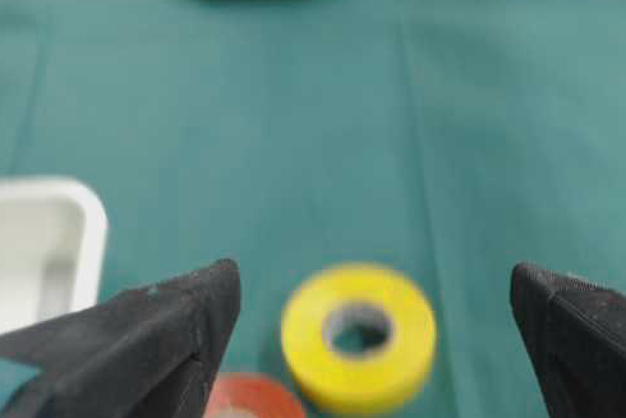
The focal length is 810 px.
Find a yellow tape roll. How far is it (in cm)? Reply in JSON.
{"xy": [373, 384], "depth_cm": 37.6}
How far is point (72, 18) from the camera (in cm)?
57.2
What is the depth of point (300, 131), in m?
0.503
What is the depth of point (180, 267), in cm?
43.9
